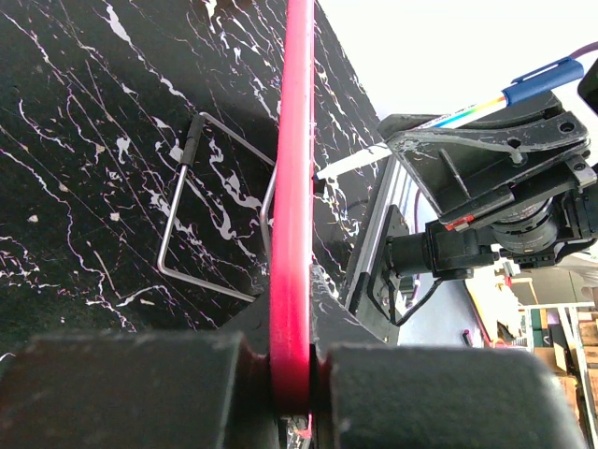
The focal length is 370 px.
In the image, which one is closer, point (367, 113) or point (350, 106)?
point (350, 106)

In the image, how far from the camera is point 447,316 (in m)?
0.765

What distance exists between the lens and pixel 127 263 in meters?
0.255

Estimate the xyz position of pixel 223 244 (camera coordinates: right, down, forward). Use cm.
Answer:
(-6.9, 1.5, 32.8)

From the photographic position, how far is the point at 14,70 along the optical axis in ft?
0.731

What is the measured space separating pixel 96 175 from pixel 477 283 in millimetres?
917

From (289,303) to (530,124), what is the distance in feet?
0.780

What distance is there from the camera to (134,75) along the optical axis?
0.288m

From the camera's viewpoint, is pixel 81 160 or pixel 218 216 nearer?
pixel 81 160

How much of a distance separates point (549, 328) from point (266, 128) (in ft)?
11.841

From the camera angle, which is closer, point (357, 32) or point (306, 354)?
point (306, 354)

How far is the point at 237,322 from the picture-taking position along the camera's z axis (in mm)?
91

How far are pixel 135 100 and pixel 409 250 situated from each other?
0.417 metres

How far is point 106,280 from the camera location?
0.793 feet

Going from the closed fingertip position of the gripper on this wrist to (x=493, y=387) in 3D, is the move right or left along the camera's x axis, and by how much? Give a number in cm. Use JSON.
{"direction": "right", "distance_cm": 1.9}

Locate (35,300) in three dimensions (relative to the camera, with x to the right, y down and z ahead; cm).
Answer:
(-15.3, 4.2, 20.9)

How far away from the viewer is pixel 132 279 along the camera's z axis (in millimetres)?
256

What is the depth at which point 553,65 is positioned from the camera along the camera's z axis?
20.9 cm

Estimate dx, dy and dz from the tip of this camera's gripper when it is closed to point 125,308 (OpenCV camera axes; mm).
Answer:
(-118, 36, 99)

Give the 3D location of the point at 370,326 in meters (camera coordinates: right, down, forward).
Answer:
(0.017, 0.023, 0.086)

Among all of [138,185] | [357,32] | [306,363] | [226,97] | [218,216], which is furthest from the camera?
[357,32]

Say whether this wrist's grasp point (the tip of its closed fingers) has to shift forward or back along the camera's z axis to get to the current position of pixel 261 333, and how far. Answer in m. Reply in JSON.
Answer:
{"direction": "back", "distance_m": 0.068}

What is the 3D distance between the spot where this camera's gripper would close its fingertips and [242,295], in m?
0.194

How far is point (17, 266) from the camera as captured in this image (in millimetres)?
205

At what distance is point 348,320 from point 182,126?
0.907 feet

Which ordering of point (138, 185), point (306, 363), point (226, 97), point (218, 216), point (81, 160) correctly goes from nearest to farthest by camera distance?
point (306, 363), point (81, 160), point (138, 185), point (218, 216), point (226, 97)

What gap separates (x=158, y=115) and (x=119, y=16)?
0.267 ft
